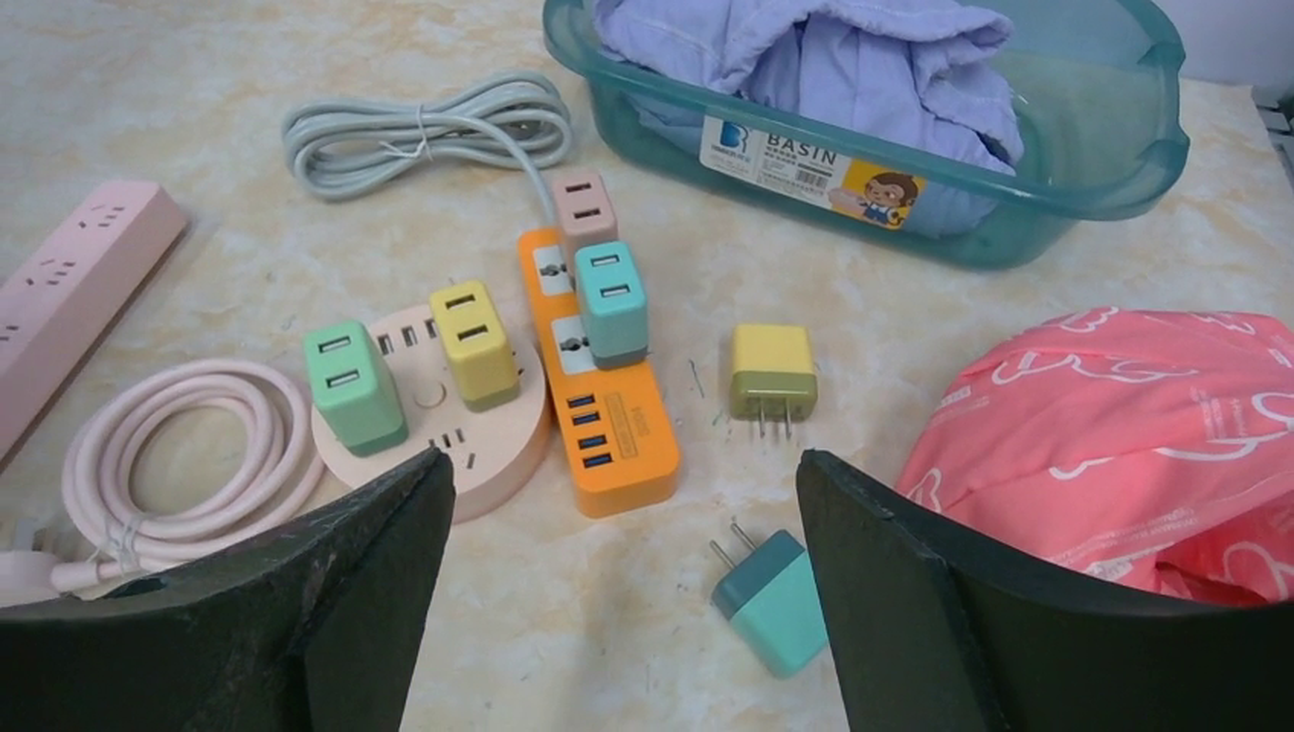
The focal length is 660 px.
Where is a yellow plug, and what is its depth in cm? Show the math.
Pixel: (473, 336)
Edges: (456, 286), (497, 406)
Size in pixels = √((497 - 456)² + (406 - 286)²) = 127 px
Physical size ≈ 5.6 cm
Distance = focal length × physical size / size in pixels = 660 × 5.6 / 127 = 29.1 cm
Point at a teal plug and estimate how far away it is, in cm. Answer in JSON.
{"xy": [766, 593], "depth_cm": 26.6}
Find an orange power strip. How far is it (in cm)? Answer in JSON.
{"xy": [612, 418], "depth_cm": 30.2}
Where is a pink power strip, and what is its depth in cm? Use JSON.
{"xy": [69, 288], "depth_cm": 33.8}
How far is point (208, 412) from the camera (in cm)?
32.9
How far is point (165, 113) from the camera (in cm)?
45.4
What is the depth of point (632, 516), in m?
0.309
